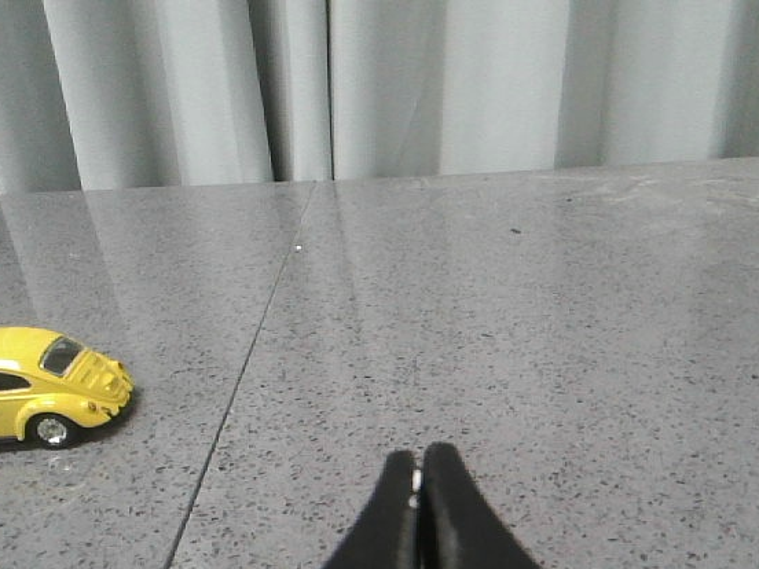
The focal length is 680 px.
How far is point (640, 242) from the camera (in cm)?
47.7
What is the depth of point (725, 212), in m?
0.533
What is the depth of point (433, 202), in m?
0.585
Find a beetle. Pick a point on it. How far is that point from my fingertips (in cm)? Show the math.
Where the fingertips would meet: pixel (433, 499), depth ≈ 11.7 cm
Beetle: pixel (48, 386), depth ≈ 27.3 cm
Forward = object depth - fingertip depth = 27.3 - 11.7 = 15.6 cm
Right of the fingertips ≈ -15.0 cm
Down from the fingertips ≈ -0.3 cm
Straight-line distance = √(forward² + right² + down²) = √(15.6² + (-15.0)² + (-0.3)²) = 21.6 cm
